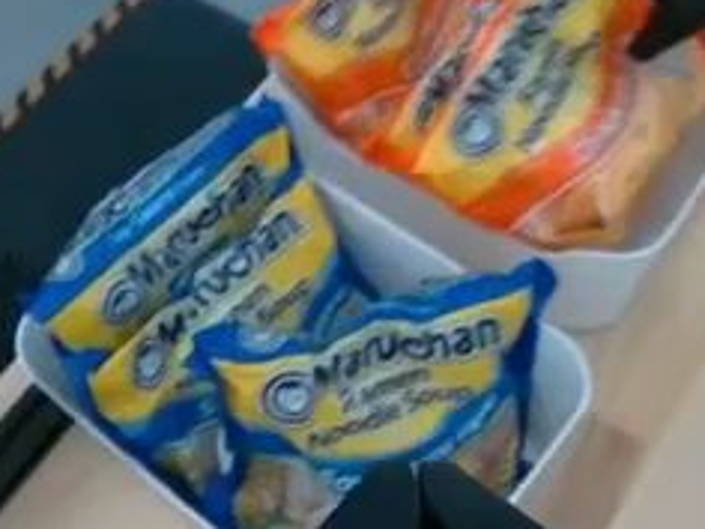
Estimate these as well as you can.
Q: Before the grasp: does the blue Maruchan noodle packet seen at (x=204, y=189) fit within a 5 cm grip aperture? Answer yes or no.
A: Yes.
Q: distance camera the blue Maruchan noodle packet seen at (x=204, y=189)
Answer in a sentence.
A: That's 39.3 cm.
